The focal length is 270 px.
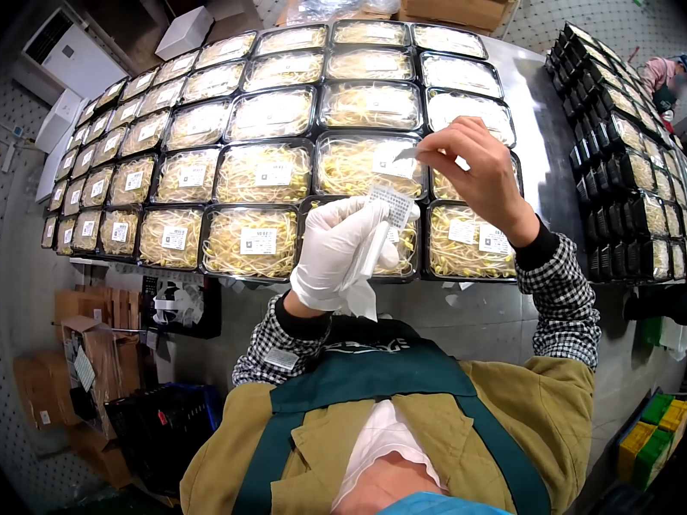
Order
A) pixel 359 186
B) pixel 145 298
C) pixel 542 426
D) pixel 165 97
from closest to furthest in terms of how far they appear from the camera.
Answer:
1. pixel 542 426
2. pixel 359 186
3. pixel 165 97
4. pixel 145 298

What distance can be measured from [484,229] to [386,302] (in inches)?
46.45

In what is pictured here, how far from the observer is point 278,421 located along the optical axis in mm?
222

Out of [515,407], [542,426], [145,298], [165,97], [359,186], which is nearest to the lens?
[542,426]

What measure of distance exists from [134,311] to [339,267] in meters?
1.99

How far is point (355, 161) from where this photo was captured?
40.6cm

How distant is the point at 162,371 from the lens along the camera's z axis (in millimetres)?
1508

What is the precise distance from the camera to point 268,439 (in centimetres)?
19.9

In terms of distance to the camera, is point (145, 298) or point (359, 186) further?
point (145, 298)

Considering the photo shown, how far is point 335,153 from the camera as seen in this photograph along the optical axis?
1.351 ft

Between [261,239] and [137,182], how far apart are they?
36.4 centimetres

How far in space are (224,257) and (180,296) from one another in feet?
4.80

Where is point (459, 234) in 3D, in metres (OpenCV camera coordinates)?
(0.174, -0.036, 0.370)

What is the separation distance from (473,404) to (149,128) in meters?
0.81

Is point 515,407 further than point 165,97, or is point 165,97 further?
point 165,97

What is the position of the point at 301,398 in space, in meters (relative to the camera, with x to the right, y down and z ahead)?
(-0.046, 0.150, 0.253)

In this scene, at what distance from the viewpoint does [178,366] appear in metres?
1.49

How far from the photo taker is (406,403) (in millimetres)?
221

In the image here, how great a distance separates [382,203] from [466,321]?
1.47 meters

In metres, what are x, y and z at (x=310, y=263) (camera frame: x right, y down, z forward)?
(-0.029, 0.005, 0.229)

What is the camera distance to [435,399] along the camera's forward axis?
8.92 inches

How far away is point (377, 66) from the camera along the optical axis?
0.43 m

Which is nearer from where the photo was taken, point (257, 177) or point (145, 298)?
point (257, 177)
